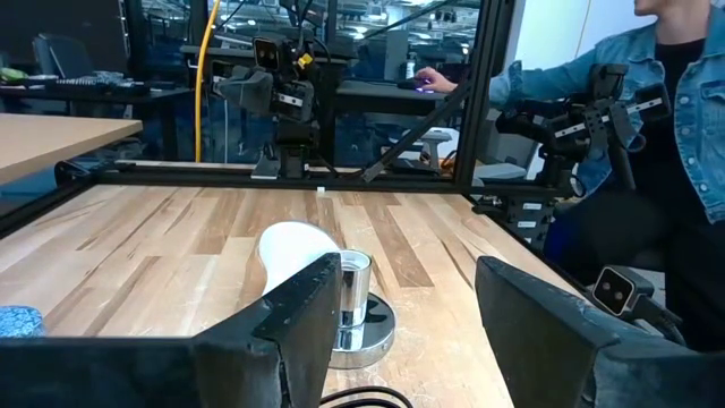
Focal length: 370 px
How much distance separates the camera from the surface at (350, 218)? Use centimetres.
62.5 centimetres, roughly.
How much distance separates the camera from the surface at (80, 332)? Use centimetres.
31.6 centimetres, roughly.
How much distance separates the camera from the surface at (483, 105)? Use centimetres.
74.3 centimetres, roughly.
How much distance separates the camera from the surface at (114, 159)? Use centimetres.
79.1 centimetres, roughly.
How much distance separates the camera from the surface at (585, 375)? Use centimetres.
5.7 centimetres, roughly.
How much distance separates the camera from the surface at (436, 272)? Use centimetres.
47.3 centimetres, roughly.
